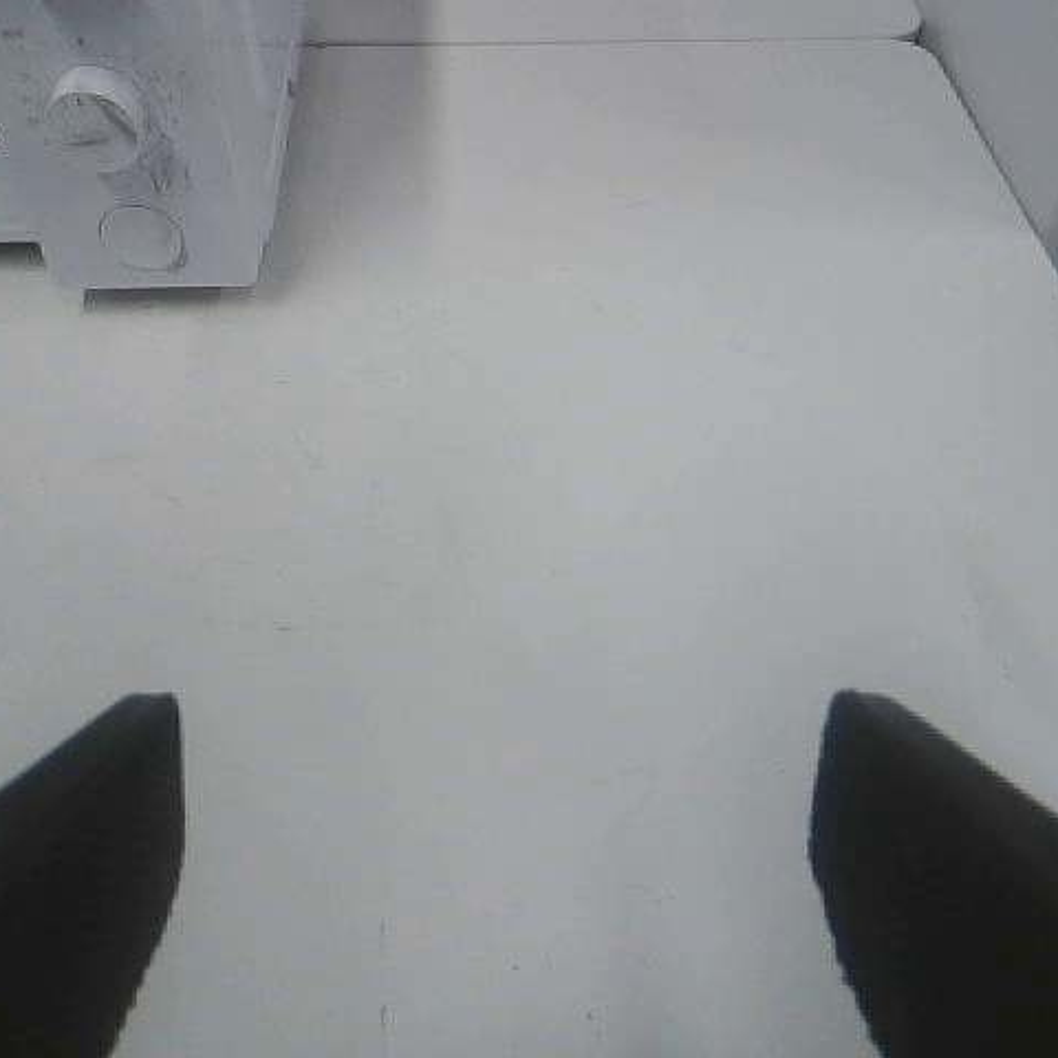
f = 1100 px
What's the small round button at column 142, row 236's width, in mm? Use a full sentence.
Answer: From the image, the width of the small round button at column 142, row 236 is estimated at 34 mm.
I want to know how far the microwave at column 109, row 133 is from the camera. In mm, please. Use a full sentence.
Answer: Seen from the camera, the microwave at column 109, row 133 lies at a depth of 429 mm.
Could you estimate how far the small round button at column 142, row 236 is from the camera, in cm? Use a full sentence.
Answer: Looking through the camera, the small round button at column 142, row 236 is about 48.8 cm away.
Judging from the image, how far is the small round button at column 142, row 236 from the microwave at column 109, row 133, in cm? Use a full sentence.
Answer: Measured point to point, the small round button at column 142, row 236 and the microwave at column 109, row 133 are 6.5 cm apart.
